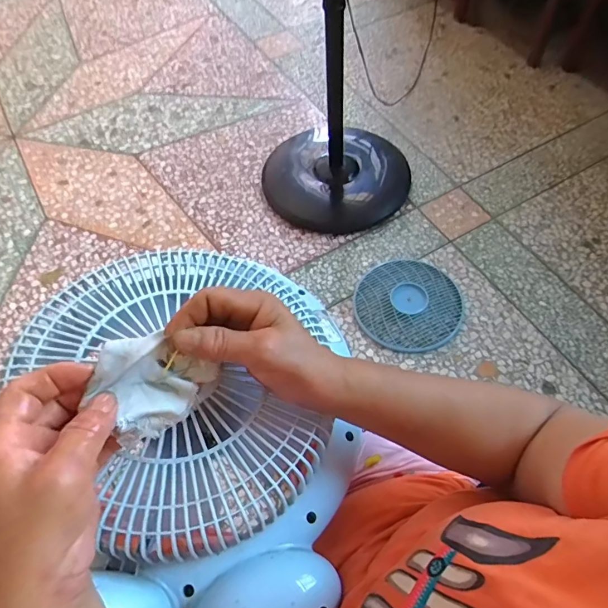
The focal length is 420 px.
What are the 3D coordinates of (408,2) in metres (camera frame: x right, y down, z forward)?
(0.406, -1.148, 1.730)

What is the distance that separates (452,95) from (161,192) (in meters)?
0.953

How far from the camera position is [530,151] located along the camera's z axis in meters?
1.224

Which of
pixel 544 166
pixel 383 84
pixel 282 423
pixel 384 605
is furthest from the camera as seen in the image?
pixel 383 84

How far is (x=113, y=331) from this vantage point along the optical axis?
14.35 inches

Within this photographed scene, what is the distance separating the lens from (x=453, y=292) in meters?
1.024

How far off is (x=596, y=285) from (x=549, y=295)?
0.113m

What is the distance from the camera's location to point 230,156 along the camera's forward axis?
4.461 ft

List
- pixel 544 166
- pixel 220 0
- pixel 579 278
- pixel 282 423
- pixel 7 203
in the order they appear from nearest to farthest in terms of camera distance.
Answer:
pixel 282 423
pixel 579 278
pixel 544 166
pixel 7 203
pixel 220 0

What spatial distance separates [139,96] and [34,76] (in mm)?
416

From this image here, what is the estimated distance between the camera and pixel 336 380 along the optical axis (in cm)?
30.2

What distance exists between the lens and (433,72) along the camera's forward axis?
4.820 feet

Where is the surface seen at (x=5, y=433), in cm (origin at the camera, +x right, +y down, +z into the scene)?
(-16.5, 7.3, 24.1)

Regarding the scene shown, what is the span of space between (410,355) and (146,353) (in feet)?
2.481

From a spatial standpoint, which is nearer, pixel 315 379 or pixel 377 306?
pixel 315 379

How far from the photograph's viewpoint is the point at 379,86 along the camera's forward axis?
147.0cm

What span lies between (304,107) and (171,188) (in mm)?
498

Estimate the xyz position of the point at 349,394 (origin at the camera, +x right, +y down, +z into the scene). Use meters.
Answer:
(0.034, 0.068, 0.308)

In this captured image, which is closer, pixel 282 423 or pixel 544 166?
pixel 282 423

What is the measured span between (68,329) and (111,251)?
0.905 meters

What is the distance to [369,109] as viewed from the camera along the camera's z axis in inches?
55.61

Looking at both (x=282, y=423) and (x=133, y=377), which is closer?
(x=133, y=377)

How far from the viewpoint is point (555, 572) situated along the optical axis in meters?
0.205
